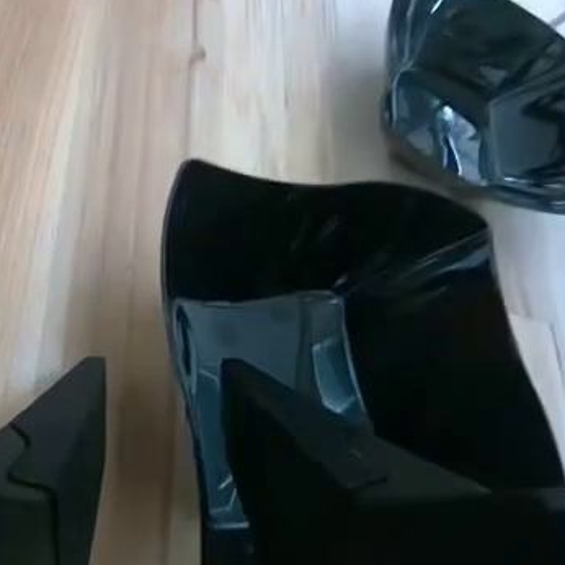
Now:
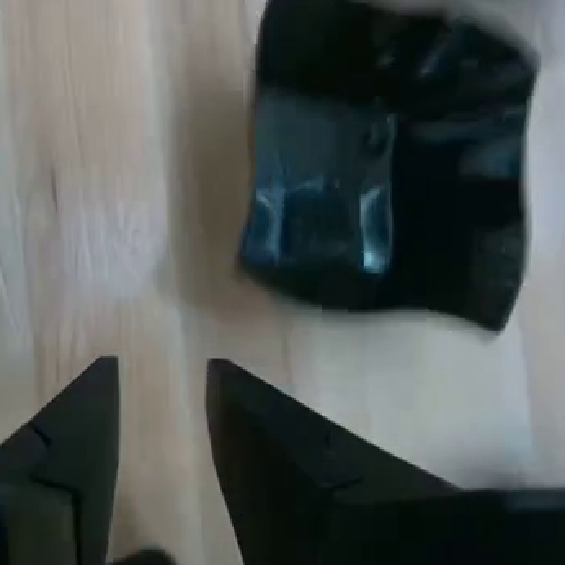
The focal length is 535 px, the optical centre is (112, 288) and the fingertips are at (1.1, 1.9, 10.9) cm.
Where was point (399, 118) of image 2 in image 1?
[347, 299]
